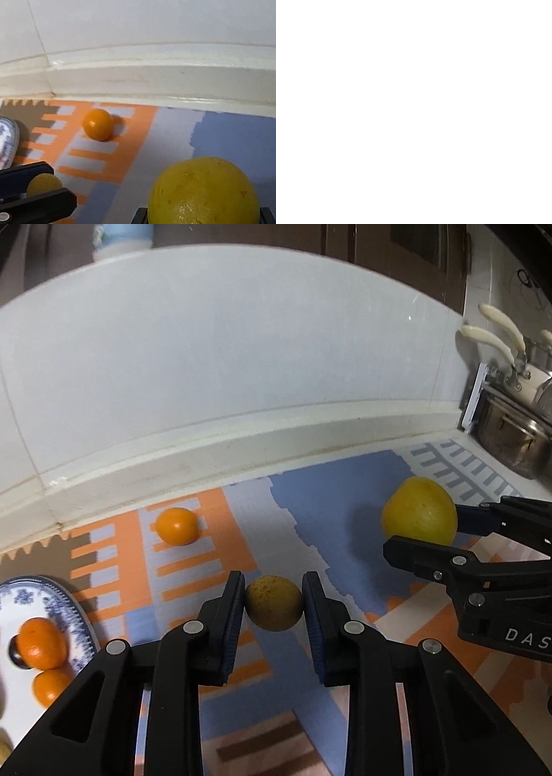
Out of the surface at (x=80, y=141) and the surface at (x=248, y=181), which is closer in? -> The surface at (x=248, y=181) is in front.
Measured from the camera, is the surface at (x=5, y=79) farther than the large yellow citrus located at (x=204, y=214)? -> yep
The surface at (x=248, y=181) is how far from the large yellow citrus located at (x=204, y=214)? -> Around 2.5 cm.
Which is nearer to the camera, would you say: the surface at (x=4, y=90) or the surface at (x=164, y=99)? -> I'd say the surface at (x=164, y=99).
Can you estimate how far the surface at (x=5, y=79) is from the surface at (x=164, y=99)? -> About 30.5 cm, straight-line.
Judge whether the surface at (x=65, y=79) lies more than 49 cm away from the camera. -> nope
